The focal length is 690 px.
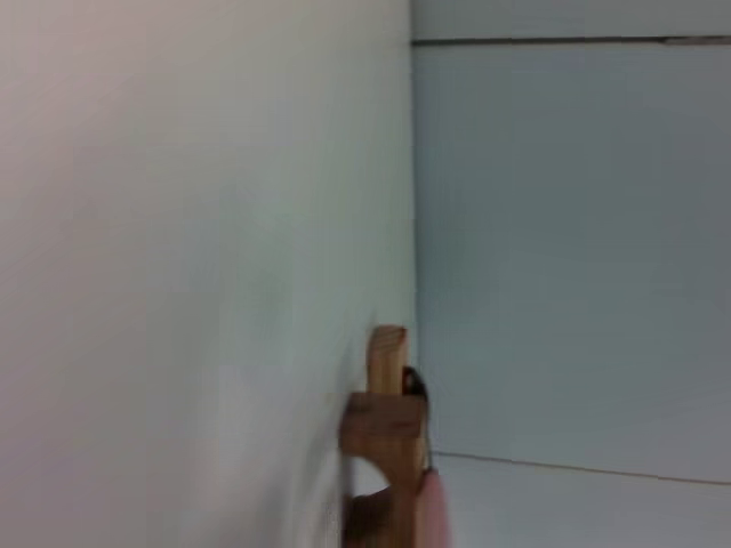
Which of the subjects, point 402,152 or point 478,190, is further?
point 478,190

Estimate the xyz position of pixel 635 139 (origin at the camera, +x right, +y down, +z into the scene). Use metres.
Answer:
(0.189, -0.093, 0.477)

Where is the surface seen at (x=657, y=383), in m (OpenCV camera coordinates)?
(0.245, 0.087, 0.574)

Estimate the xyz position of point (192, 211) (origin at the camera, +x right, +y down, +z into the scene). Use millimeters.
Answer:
(-28, -11, 117)

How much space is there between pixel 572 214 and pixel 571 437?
8.71 inches

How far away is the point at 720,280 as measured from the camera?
1.702 feet

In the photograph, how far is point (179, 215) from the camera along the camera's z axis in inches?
4.42

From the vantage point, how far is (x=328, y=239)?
22.6cm

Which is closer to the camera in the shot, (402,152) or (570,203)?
(402,152)

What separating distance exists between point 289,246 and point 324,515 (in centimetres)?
10.6

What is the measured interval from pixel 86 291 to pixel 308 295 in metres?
0.117

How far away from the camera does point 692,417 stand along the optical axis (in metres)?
0.586

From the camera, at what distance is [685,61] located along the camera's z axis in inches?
17.55

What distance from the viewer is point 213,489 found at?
13.1 cm

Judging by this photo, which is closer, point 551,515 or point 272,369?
point 272,369

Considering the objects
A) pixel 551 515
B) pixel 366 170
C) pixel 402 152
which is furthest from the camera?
pixel 551 515

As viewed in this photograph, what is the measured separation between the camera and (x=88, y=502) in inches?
3.47

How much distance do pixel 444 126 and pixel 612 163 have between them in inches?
4.69

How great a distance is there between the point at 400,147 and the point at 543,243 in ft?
0.532

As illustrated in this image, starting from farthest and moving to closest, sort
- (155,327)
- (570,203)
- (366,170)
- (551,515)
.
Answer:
1. (551,515)
2. (570,203)
3. (366,170)
4. (155,327)

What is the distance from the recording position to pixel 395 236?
41.7 centimetres

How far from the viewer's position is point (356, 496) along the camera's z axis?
29.4cm

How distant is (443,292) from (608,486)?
9.96 inches
